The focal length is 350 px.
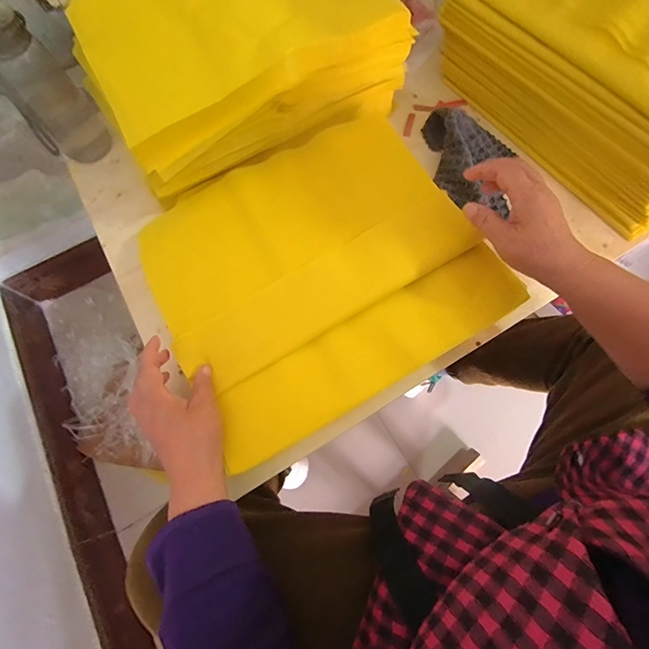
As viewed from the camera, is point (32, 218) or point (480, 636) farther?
point (32, 218)

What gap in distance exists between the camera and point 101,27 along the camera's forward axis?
16.26 inches

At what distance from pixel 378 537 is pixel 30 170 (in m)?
0.876

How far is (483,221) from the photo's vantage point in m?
0.336

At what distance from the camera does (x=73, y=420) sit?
77.8cm

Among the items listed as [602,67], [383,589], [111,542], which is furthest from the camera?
[111,542]

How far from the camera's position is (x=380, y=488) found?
74.0 cm

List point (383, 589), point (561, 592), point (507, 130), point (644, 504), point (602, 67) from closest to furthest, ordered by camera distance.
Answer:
point (561, 592)
point (644, 504)
point (383, 589)
point (602, 67)
point (507, 130)

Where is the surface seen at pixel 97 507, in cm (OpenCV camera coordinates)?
(-46.0, 37.2, 70.6)

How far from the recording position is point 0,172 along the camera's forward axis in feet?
2.151

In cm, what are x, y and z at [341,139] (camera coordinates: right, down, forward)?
(2.1, -23.4, 44.1)

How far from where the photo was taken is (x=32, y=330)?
835mm

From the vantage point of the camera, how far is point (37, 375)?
2.516 feet

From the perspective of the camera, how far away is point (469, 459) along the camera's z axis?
728mm

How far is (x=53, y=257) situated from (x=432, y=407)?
963mm

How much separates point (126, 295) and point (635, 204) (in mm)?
644

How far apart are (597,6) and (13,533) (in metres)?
1.033

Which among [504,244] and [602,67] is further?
[602,67]

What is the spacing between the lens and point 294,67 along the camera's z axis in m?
0.384

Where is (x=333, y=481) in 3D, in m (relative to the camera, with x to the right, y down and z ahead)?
(0.020, 0.332, 0.734)

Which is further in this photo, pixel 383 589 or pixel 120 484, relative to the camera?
pixel 120 484

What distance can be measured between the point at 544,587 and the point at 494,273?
27.7 cm

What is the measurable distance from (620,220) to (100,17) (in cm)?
68.4
